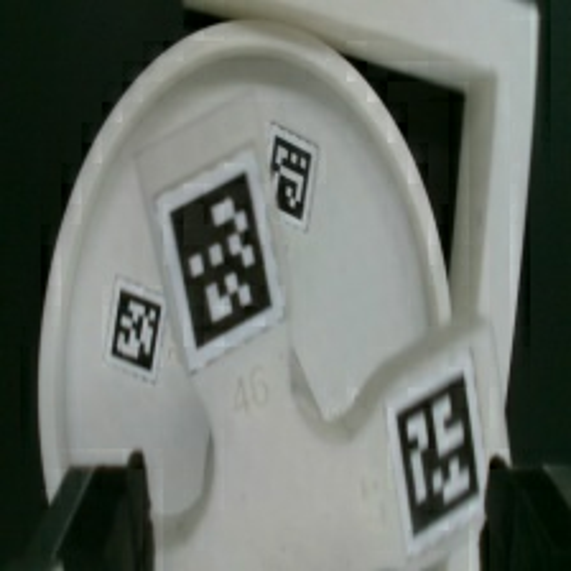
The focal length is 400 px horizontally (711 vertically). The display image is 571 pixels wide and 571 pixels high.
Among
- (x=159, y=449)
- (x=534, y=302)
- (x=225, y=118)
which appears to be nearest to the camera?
(x=225, y=118)

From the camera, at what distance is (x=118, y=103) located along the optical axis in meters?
0.183

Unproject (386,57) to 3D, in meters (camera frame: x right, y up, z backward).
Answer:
(0.048, 0.063, -0.202)

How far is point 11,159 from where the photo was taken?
0.195m

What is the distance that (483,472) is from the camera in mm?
111

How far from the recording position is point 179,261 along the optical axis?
0.096m

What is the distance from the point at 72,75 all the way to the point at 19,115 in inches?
1.09

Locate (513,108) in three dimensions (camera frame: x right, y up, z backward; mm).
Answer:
(108, 47, -195)

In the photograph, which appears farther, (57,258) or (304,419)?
(57,258)

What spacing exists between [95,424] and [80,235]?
5.4 centimetres

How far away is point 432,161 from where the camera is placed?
0.221m

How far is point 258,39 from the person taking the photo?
0.191 m

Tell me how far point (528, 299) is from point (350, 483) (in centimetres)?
17.6

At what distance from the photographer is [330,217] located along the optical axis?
21.2 cm

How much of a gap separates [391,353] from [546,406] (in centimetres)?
9.8

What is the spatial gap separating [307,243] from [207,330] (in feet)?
0.388

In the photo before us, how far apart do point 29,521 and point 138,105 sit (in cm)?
13.2

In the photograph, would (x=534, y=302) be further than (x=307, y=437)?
Yes

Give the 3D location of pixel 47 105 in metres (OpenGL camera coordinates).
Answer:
(-0.118, 0.048, -0.196)

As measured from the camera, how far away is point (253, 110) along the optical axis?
0.096 meters

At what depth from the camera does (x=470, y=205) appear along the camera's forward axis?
0.212 m

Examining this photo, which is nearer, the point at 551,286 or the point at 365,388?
the point at 365,388

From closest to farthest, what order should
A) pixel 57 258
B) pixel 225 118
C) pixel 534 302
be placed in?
pixel 225 118 < pixel 57 258 < pixel 534 302
